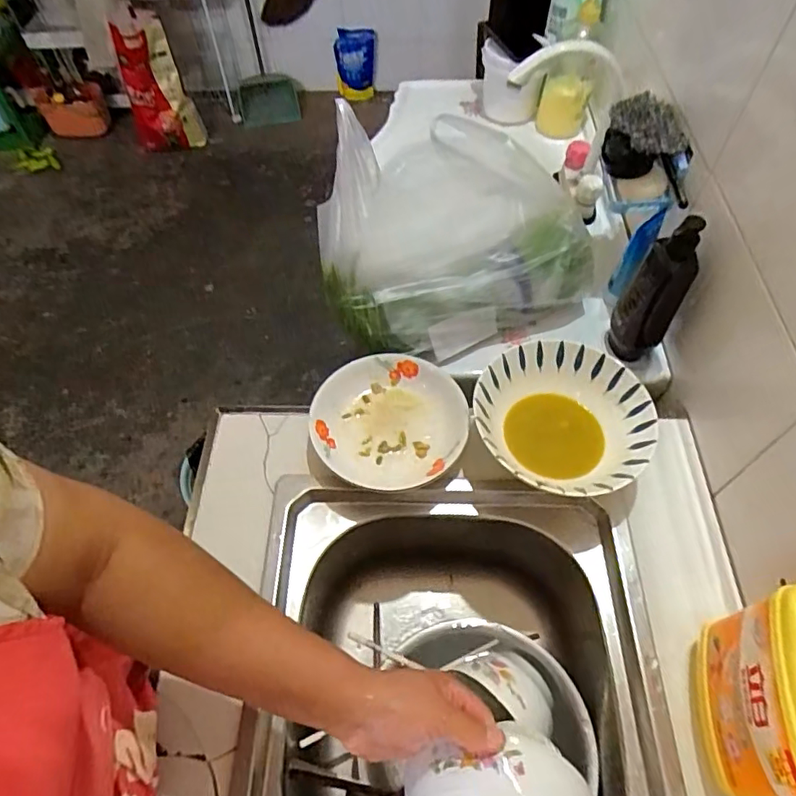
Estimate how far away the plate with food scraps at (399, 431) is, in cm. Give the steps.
Edges: (308, 424), (470, 424)
True size ≈ 19.8 cm
Size in pixels = 470 − 308 = 162 px
Focal length ≈ 560 px
Depth = focal length × true size ÷ size in pixels = 560 × 19.8 ÷ 162 = 68.4 cm
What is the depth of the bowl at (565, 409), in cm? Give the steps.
Edges: (474, 417), (658, 417)
True size ≈ 21.8 cm
Size in pixels = 658 − 474 = 184 px
Depth = focal length × true size ÷ size in pixels = 560 × 21.8 ÷ 184 = 66.3 cm
